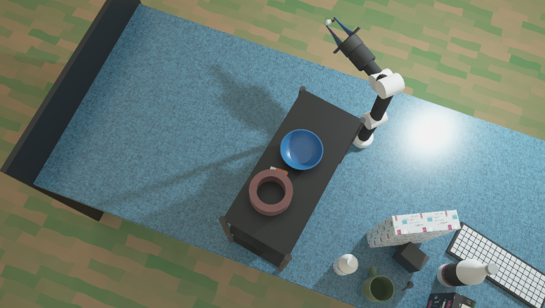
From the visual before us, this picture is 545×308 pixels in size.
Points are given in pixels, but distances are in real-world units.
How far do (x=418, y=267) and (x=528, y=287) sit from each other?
1.386ft

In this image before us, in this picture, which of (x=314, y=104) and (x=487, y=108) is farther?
(x=487, y=108)

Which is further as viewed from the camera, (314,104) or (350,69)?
(350,69)

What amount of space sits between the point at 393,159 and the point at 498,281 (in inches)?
21.57

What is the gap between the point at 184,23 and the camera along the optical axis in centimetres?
175.9

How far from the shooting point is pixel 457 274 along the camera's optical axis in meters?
1.30

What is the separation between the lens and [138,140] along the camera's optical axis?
158.0cm

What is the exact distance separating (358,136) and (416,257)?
47.4 centimetres

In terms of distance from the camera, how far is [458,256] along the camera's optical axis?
146.2 centimetres

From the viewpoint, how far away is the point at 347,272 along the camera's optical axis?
52.44 inches

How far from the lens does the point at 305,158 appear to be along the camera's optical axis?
1168mm

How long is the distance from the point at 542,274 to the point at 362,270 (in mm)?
631

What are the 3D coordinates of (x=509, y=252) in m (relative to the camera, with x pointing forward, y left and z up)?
(1.473, -0.837, -0.347)

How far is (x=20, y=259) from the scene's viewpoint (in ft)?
6.81

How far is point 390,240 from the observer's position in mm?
1302

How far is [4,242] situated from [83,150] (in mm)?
943

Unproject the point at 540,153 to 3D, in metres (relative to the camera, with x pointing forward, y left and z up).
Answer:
(1.619, -1.040, 0.003)

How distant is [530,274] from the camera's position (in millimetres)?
1446

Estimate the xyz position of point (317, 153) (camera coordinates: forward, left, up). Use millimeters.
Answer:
(1162, -125, 2)

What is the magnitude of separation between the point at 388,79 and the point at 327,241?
601mm
